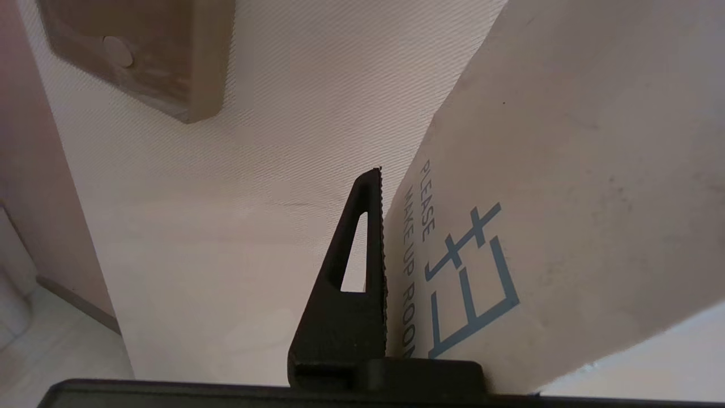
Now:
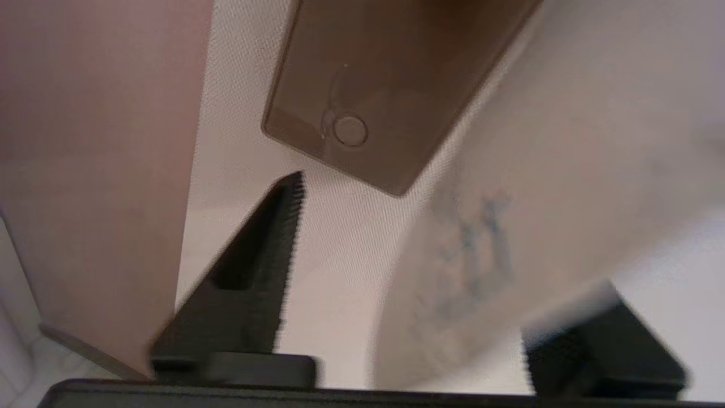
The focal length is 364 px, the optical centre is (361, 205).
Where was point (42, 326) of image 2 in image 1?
[37, 278]
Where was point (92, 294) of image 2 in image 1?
[71, 249]
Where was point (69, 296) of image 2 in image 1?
[55, 251]
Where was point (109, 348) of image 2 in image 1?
[99, 302]
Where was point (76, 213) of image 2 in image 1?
[37, 170]
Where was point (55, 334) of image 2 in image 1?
[55, 287]
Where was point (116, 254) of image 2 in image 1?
[79, 210]
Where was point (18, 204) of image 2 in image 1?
out of view
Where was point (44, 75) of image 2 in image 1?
out of view
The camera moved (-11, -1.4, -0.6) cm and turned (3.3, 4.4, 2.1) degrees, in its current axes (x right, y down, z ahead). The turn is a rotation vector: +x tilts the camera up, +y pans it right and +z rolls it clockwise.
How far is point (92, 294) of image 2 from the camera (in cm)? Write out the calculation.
Same point in image 1: (71, 249)
Lens distortion: small
Corrected for the turn = (71, 249) rotated by (-3.3, -4.4, -2.1) degrees = (21, 286)
Shift in x = 21 - 92 = -71 px
Pixels from centre = 21 - 361 = -340 px
Depth = (focal length × move right - pixels from centre × move ahead) / shift = (364 × (-11) - (-340) × (-0.6)) / (-71) = (-4004 - 204) / (-71) = -4208 / (-71) = 59.3 cm
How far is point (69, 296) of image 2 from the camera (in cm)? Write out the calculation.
Same point in image 1: (55, 251)
Lens distortion: small
Corrected for the turn = (55, 251) rotated by (-3.3, -4.4, -2.1) degrees = (3, 289)
Shift in x = 3 - 69 = -66 px
Pixels from centre = 3 - 361 = -358 px
Depth = (focal length × move right - pixels from centre × move ahead) / shift = (364 × (-11) - (-358) × (-0.6)) / (-66) = (-4004 - 214.8) / (-66) = -4218.8 / (-66) = 63.9 cm
